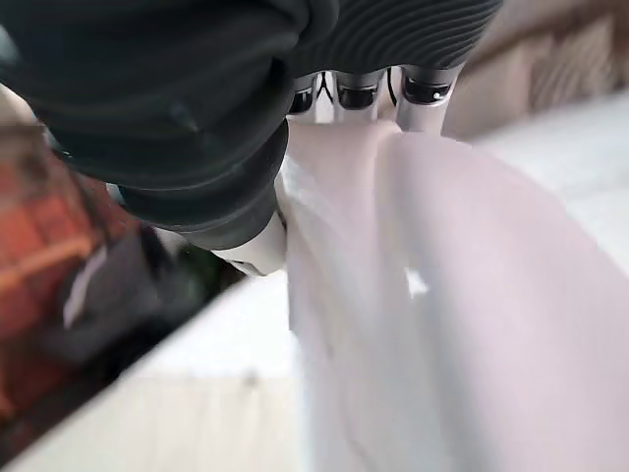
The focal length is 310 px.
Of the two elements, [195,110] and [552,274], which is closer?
[195,110]

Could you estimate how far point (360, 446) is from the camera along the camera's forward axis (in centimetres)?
7.8

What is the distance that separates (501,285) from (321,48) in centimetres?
7.2

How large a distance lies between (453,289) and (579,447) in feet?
0.13

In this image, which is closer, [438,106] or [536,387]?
[536,387]

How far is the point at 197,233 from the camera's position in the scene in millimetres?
91

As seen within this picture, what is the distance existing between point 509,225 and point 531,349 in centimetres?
3.0

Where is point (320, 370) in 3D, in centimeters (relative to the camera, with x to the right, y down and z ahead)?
(0.6, 3.3, 8.6)

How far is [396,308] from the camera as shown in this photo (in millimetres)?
83

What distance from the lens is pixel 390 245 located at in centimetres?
8.4

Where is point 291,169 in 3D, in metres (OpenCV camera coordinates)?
(-0.003, -0.030, 0.112)

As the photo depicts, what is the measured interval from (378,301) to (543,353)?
38mm

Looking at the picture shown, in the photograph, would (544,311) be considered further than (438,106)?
No

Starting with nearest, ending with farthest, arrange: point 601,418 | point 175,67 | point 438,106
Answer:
1. point 175,67
2. point 601,418
3. point 438,106

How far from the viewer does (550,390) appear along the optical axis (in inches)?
2.65

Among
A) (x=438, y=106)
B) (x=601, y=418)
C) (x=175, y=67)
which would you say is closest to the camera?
(x=175, y=67)

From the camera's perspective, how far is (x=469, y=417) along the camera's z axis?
0.07 m

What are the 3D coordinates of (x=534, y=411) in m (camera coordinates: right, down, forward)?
(0.050, 0.034, 0.066)

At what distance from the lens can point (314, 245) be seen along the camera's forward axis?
0.11 m

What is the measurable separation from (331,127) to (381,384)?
0.09 meters

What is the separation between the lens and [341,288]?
3.63 inches

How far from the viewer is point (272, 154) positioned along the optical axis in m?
0.07

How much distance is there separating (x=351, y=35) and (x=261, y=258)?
0.08 meters
